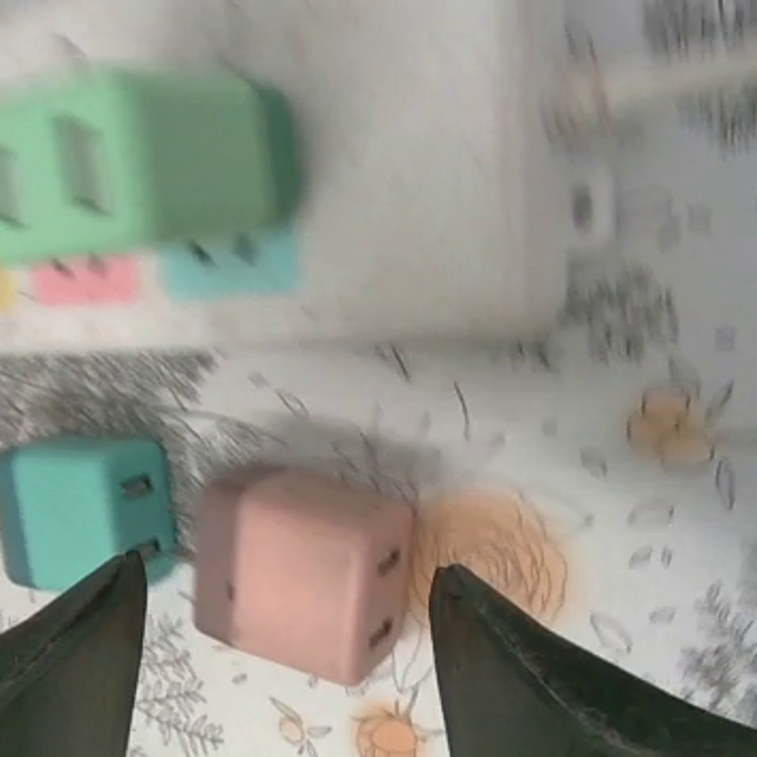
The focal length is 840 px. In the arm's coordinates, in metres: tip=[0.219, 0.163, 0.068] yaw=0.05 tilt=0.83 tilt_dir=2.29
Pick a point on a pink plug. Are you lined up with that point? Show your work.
Pink plug: at (303, 568)
Where the gripper would land if lowered straight down: (379, 530)
Offset right in the picture ≈ -0.014 m
Offset up in the picture ≈ -0.009 m
Picture right, in the arm's axes = (cos(yaw), sin(yaw)) = (cos(0.05), sin(0.05)) = (0.999, 0.050)
Picture up, in the arm's axes = (-sin(yaw), cos(yaw)) = (-0.050, 0.999)
Move = offset right · picture right + offset up · picture up = -0.014 · (0.999, 0.050) + (-0.009) · (-0.050, 0.999) = (-0.014, -0.010) m
Target = tip + move = (0.219, 0.163) + (-0.014, -0.010) = (0.205, 0.153) m
Distance to move = √((-0.014)² + (-0.010)²) = 0.017 m
Lined up (within 0.02 m)? 0.017 < 0.02, so yes
